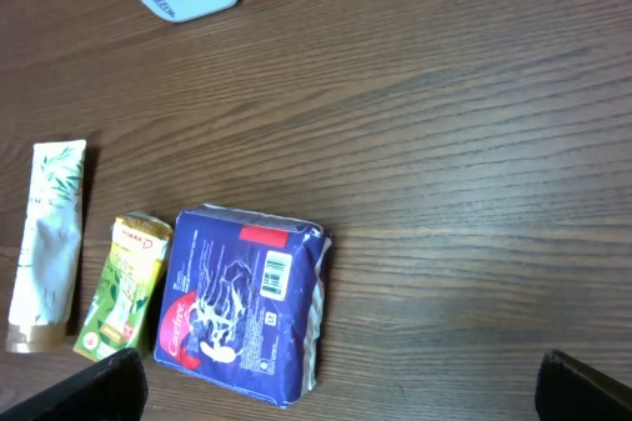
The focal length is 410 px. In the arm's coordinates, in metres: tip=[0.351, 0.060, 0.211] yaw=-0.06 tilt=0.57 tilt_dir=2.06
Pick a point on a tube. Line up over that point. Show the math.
Tube: at (51, 230)
Going straight down, the gripper lands at: (433, 282)
Error right in the picture ≈ -0.380 m
Error up in the picture ≈ 0.041 m
Picture right, in the arm's axes = (cos(yaw), sin(yaw)) = (cos(-0.06), sin(-0.06)) = (0.998, -0.060)
Picture up, in the arm's axes = (-sin(yaw), cos(yaw)) = (0.060, 0.998)
Move = error right × picture right + error up × picture up = -0.380 × (0.998, -0.060) + 0.041 × (0.060, 0.998) = (-0.377, 0.064) m
Goal = tip + move = (0.351, 0.060) + (-0.377, 0.064) = (-0.026, 0.124) m
Distance to move = √((-0.377)² + 0.064²) = 0.382 m
Lined up before the move (within 0.02 m)? 0.382 ≥ 0.02, so no
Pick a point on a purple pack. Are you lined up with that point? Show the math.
Purple pack: at (240, 316)
Going straight down, the gripper lands at: (433, 282)
Error right in the picture ≈ -0.131 m
Error up in the picture ≈ -0.024 m
Picture right, in the arm's axes = (cos(yaw), sin(yaw)) = (cos(-0.06), sin(-0.06)) = (0.998, -0.060)
Picture up, in the arm's axes = (-sin(yaw), cos(yaw)) = (0.060, 0.998)
Move = error right × picture right + error up × picture up = -0.131 × (0.998, -0.060) + (-0.024) × (0.060, 0.998) = (-0.132, -0.016) m
Goal = tip + move = (0.351, 0.060) + (-0.132, -0.016) = (0.219, 0.044) m
Distance to move = √((-0.132)² + (-0.016)²) = 0.133 m
Lined up (within 0.02 m)? 0.133 ≥ 0.02, so no
